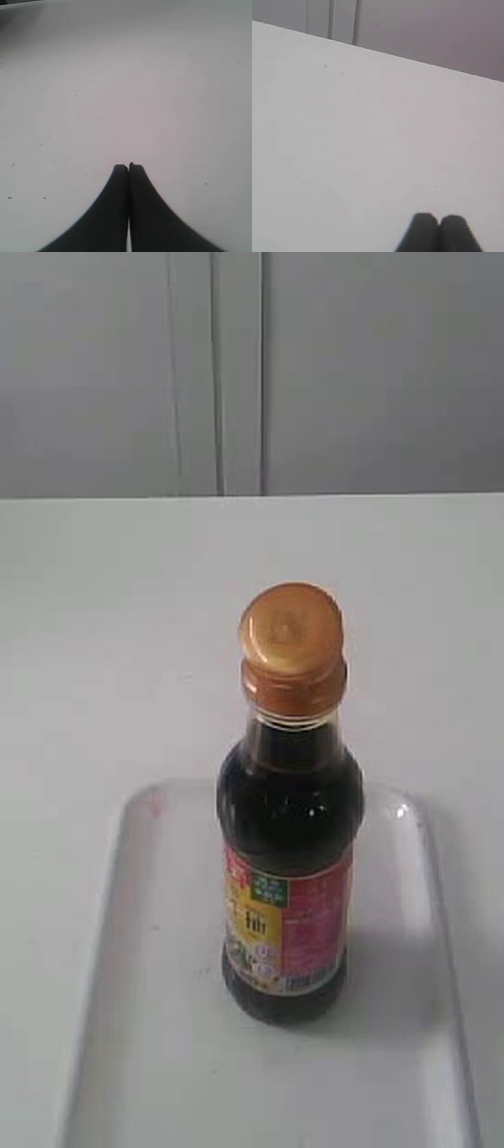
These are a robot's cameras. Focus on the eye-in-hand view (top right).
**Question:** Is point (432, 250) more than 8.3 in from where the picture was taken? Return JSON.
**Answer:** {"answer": false}

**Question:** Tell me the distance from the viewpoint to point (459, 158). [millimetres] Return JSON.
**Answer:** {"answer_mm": 559}

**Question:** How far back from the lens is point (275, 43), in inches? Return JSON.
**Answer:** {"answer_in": 27.5}

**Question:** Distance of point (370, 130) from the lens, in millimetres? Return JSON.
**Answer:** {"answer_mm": 582}

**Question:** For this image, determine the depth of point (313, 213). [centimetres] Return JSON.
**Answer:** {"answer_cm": 48.1}

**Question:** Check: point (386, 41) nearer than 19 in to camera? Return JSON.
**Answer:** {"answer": false}

